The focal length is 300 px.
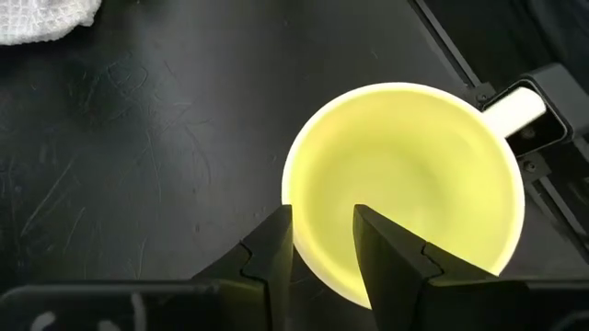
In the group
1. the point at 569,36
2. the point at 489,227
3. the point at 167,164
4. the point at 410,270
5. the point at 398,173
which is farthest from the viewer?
the point at 569,36

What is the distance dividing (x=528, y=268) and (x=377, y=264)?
0.576 ft

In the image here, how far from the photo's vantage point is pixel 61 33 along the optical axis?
0.760 feet

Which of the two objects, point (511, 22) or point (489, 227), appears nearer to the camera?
point (489, 227)

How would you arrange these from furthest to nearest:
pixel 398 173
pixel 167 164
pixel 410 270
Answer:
pixel 167 164 > pixel 398 173 > pixel 410 270

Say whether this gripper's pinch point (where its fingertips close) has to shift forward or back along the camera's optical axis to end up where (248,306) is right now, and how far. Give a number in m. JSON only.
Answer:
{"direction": "back", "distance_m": 0.064}

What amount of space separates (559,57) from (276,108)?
467 millimetres

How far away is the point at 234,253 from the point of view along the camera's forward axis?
69 millimetres

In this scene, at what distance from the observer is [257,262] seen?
0.064 meters

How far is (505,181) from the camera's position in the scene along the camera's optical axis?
0.390ft

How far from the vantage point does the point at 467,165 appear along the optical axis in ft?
0.445

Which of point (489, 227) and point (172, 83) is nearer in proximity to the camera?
point (489, 227)

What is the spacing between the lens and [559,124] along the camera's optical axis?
17.1cm

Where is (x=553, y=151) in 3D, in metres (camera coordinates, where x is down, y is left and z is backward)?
(-0.011, -0.166, -0.190)

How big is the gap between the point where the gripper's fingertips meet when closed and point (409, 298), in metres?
0.048

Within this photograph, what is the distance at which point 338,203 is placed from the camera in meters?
0.175

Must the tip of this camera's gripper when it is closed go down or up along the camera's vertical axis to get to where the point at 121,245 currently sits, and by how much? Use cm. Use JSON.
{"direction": "down", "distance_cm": 3.4}

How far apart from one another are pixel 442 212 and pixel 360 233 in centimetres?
7.8

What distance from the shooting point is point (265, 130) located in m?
0.221

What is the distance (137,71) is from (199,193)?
0.115 metres

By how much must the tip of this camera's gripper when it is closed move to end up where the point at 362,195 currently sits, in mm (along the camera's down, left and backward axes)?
(-3, -28, -66)

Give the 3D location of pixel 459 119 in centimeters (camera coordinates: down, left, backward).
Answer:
(-2.1, -7.1, -12.9)

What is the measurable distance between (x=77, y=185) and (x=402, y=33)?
275 millimetres

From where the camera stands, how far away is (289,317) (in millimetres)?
188

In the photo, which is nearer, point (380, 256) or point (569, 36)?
point (380, 256)

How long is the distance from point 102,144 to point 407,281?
23.3 centimetres

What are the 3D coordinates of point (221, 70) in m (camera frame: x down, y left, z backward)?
(-0.078, 0.060, -0.235)
